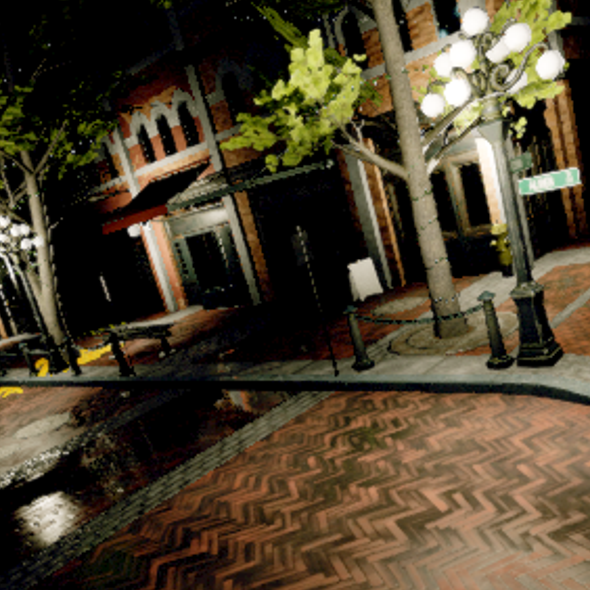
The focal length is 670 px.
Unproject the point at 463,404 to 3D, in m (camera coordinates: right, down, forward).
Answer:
(1.80, 1.20, 7.20)

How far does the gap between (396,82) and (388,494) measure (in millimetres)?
5633

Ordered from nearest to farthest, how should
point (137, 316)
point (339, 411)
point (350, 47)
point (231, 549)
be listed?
1. point (231, 549)
2. point (339, 411)
3. point (350, 47)
4. point (137, 316)

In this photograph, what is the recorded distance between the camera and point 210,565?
17.1ft

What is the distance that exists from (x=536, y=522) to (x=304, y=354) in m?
6.26

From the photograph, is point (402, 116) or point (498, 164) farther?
point (402, 116)

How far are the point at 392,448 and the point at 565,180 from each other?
3171 mm

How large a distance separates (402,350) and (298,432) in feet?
7.76

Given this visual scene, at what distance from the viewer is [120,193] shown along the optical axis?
20059mm

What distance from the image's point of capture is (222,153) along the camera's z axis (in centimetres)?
1662

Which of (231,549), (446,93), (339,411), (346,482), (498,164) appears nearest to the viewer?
(231,549)

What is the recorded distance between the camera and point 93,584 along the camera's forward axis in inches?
211

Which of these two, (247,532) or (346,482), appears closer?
(247,532)

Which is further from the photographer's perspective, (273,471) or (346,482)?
(273,471)

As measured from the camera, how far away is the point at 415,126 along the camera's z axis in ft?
29.9

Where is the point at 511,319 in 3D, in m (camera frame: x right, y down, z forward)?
(2.99, 0.37, 9.44)

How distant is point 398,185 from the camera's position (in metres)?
13.9

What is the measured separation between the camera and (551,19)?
30.4ft

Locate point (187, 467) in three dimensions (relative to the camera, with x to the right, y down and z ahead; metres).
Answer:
(-1.24, 2.00, 7.49)

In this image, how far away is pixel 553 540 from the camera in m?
4.44

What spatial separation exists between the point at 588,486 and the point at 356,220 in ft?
33.1

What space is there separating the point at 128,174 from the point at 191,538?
15667mm

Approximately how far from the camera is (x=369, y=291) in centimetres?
1383
